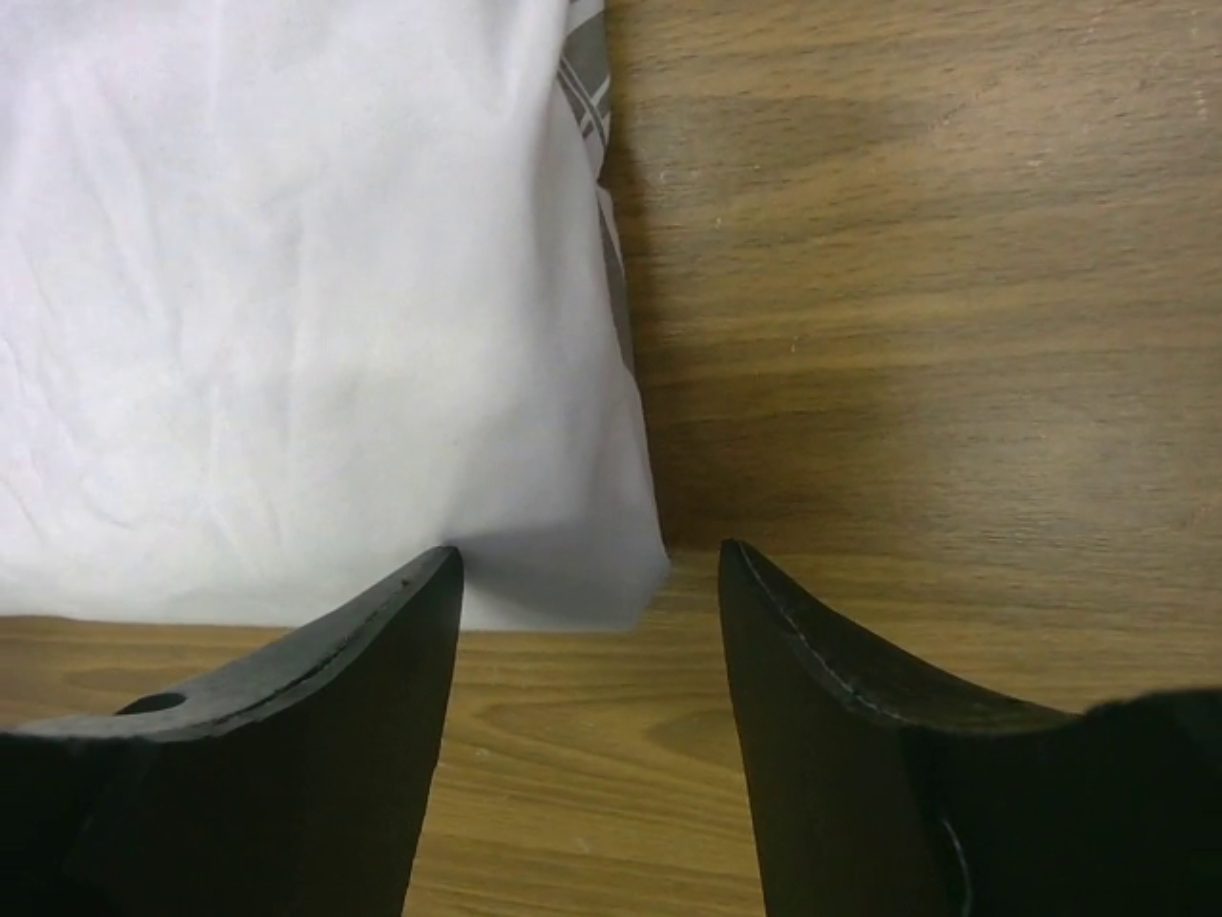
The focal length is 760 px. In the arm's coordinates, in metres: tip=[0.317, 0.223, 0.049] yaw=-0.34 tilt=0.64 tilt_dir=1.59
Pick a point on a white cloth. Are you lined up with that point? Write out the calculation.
White cloth: pixel (312, 352)
Where the gripper would land if it went straight down: (588, 561)
Error right in the image ≈ -0.049 m
Error up in the image ≈ 0.042 m
Image right, in the arm's axes = (cos(yaw), sin(yaw)) = (cos(-0.34), sin(-0.34)) = (0.943, -0.333)
Image up, in the arm's axes = (-sin(yaw), cos(yaw)) = (0.333, 0.943)
Move = error right × image right + error up × image up = -0.049 × (0.943, -0.333) + 0.042 × (0.333, 0.943) = (-0.032, 0.056) m
Target = tip + move = (0.317, 0.223) + (-0.032, 0.056) = (0.285, 0.279) m
Distance to move = √((-0.032)² + 0.056²) = 0.064 m
Lined up (within 0.02 m)? 0.064 ≥ 0.02, so no
